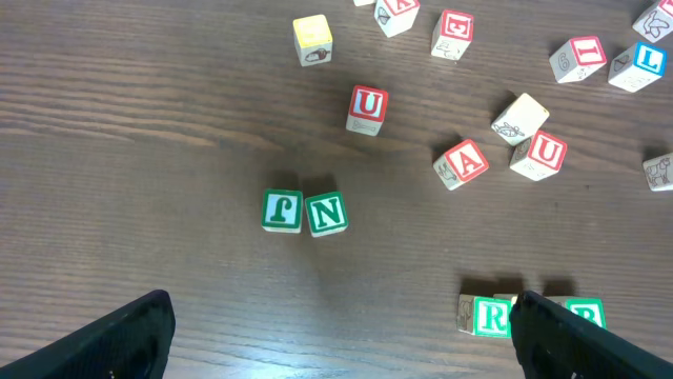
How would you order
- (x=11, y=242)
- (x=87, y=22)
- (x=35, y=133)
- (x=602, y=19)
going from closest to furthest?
(x=11, y=242) < (x=35, y=133) < (x=87, y=22) < (x=602, y=19)

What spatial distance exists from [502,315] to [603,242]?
0.137 meters

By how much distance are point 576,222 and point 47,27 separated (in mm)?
530

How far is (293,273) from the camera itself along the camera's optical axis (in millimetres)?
286

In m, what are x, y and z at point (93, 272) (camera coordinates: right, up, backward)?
(-0.200, -0.067, -0.275)

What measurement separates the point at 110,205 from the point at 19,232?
0.073 meters

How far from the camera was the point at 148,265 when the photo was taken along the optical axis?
0.280 meters

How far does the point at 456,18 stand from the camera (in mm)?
319

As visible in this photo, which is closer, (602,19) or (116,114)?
(116,114)

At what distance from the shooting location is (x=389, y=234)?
0.982 ft

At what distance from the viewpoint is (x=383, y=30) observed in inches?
13.55

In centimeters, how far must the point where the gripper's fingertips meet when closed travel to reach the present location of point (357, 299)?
19.9

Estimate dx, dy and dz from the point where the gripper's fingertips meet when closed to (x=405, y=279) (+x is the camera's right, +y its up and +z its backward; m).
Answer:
(0.057, -0.043, -0.196)

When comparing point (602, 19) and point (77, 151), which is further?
point (602, 19)

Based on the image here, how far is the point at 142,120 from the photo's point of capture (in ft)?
1.009

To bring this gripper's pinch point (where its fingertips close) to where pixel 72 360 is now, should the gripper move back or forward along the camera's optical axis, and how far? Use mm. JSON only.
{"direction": "back", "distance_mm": 34}

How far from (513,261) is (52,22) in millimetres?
485

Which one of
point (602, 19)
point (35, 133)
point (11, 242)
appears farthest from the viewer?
point (602, 19)

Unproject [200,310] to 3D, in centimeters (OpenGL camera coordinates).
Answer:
(-11.2, -9.7, -27.5)

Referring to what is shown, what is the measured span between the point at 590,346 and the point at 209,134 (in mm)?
305

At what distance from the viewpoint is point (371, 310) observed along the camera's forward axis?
0.284m

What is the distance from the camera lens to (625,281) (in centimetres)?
30.4

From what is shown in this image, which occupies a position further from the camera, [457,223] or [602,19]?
[602,19]

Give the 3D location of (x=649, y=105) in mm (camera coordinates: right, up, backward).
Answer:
(319, 86, -348)

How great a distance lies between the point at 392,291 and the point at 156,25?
33.5 cm

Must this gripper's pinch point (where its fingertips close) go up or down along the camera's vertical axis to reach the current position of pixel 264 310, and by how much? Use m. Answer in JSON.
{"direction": "down", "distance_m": 0.064}

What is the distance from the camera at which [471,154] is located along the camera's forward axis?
289 mm
